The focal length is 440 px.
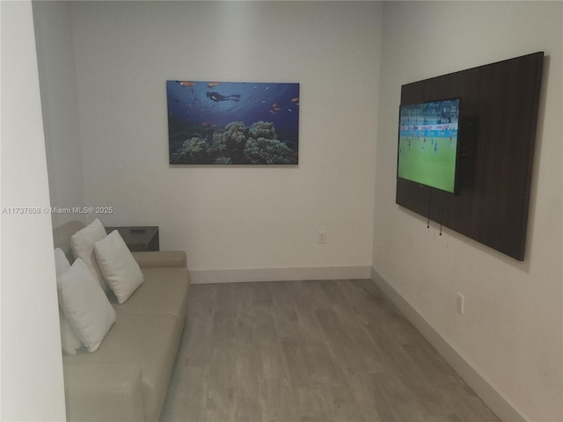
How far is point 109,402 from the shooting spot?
5.86ft

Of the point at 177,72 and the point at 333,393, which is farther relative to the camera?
the point at 177,72

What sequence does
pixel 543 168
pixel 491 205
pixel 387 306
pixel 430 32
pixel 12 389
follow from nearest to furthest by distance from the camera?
1. pixel 12 389
2. pixel 543 168
3. pixel 491 205
4. pixel 430 32
5. pixel 387 306

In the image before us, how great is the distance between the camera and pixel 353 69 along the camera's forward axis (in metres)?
4.27

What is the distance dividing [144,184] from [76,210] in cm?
65

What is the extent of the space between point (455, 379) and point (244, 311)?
68.4 inches

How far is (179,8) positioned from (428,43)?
2217 mm

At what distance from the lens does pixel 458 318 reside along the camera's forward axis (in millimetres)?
2855

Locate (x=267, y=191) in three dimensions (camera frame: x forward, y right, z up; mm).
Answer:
(4375, -135, 196)

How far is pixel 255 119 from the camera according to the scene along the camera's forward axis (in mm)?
4184

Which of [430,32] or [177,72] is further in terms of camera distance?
[177,72]

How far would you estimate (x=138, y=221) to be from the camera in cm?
427

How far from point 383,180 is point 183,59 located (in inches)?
86.1

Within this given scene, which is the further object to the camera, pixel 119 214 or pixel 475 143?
pixel 119 214

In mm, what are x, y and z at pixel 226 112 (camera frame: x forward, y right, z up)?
(4137, -515, 927)

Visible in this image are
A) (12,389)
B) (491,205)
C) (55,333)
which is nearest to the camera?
(12,389)

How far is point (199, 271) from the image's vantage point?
4.42 meters

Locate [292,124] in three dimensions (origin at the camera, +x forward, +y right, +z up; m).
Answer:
(4.25, 0.11, 0.83)

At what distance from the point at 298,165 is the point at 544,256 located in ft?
8.56

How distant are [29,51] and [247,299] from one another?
323cm

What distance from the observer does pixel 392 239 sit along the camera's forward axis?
4.03 meters

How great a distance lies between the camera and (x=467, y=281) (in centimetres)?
274

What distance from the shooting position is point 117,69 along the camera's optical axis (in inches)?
158
